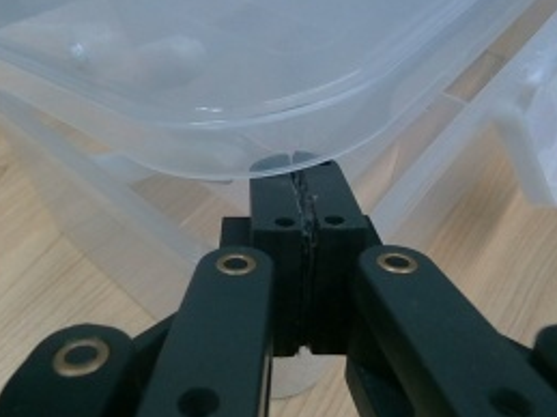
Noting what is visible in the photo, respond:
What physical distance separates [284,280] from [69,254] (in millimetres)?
184

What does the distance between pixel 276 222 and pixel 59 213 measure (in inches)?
7.27

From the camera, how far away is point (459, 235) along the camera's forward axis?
0.245 metres

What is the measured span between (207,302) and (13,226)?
222 mm

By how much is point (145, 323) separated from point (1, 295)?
74mm

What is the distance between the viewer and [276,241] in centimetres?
8.4

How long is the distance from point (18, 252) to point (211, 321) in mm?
212

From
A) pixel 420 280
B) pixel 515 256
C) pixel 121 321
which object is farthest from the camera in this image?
pixel 515 256

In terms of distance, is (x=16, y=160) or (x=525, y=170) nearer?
(x=525, y=170)

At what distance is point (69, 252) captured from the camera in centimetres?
23.5

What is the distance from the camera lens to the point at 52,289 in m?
0.221

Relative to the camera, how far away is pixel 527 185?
7.36 inches

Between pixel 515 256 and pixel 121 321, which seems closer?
pixel 121 321

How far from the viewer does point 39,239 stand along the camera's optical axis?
24.0cm

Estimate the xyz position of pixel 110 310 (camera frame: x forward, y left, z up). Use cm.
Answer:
(21.4, 7.8, -4.7)

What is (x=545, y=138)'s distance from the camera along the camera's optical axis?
189 millimetres

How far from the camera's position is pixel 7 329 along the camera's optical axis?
20.7cm

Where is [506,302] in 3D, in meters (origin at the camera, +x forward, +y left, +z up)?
(0.221, -0.105, -0.043)

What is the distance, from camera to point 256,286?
0.071 m

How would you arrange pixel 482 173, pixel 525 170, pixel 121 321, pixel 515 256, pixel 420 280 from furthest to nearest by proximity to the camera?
pixel 482 173 > pixel 515 256 > pixel 121 321 > pixel 525 170 > pixel 420 280

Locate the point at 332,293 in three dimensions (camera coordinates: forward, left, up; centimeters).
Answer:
(8.7, -1.0, -1.6)

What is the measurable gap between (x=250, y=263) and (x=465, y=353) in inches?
1.36

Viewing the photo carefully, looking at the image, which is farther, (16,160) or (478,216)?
(16,160)
